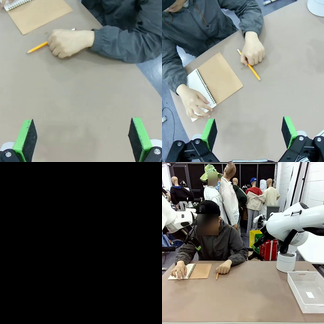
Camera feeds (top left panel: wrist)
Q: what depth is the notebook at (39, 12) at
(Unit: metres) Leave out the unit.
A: 0.556
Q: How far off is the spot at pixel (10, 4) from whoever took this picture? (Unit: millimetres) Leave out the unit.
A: 552
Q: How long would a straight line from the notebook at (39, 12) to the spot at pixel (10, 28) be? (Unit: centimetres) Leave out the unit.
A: 12.0
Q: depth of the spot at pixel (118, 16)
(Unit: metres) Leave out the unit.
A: 0.591
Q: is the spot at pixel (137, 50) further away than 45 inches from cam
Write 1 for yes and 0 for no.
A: 0
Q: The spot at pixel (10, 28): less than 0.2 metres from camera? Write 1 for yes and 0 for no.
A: 0
